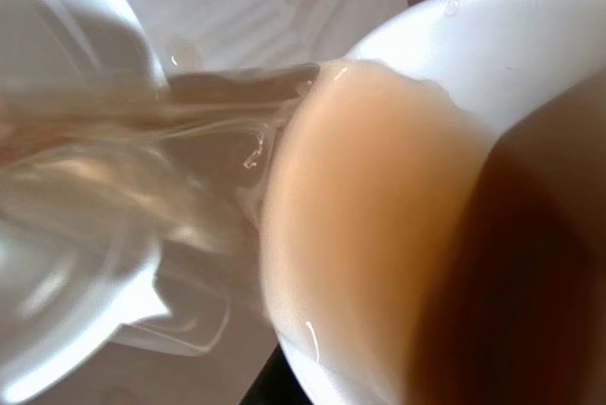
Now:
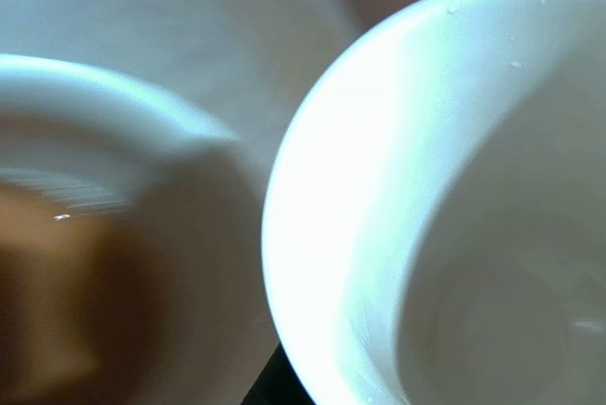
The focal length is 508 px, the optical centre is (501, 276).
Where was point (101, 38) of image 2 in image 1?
out of view
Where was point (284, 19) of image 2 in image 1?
out of view
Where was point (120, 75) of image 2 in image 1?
out of view
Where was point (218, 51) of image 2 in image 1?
out of view
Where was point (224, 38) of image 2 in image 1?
out of view
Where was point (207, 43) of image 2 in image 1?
out of view
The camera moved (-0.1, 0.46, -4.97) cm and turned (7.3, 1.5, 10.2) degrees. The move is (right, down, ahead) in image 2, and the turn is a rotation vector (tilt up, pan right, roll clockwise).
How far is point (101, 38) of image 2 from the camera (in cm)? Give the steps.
Match in image 1: out of view, so can't triangulate
Depth by eye ≈ 20.8 cm
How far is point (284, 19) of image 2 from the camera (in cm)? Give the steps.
Match in image 1: out of view, so can't triangulate
Depth by eye ≈ 29.7 cm
